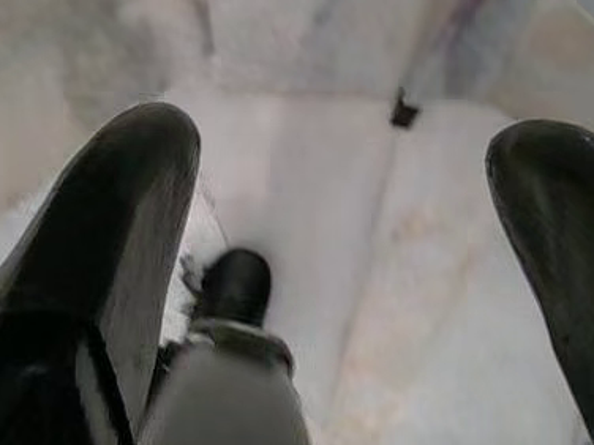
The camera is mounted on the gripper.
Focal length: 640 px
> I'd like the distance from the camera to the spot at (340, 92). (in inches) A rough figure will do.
approximately 24 inches
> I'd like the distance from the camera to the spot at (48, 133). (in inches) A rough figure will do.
approximately 23 inches
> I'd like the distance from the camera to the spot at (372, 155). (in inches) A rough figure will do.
approximately 24 inches
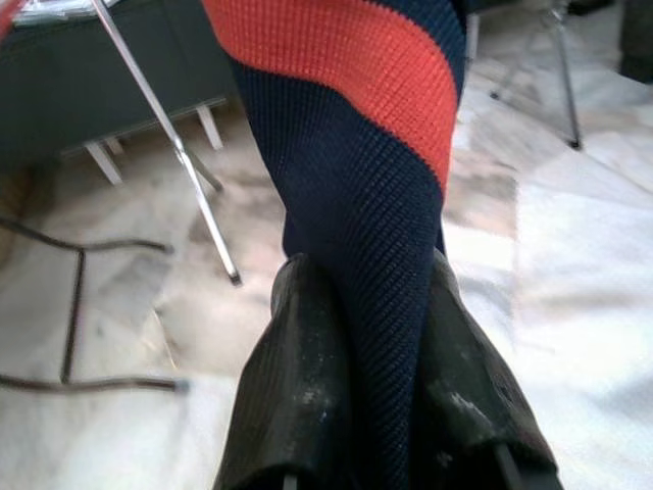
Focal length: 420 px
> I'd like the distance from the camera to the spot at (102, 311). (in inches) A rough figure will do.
approximately 42 inches
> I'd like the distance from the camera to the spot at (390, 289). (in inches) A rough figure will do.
approximately 2 inches
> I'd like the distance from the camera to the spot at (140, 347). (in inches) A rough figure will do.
approximately 38 inches
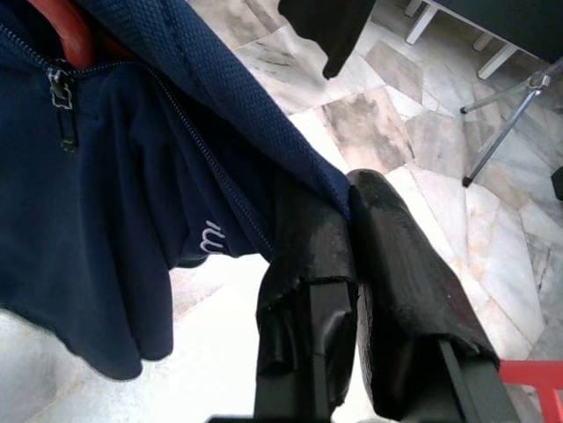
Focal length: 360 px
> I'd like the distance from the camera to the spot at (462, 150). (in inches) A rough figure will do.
approximately 50 inches
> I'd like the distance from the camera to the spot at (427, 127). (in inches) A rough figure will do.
approximately 49 inches
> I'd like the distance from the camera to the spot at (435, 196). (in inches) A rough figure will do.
approximately 43 inches
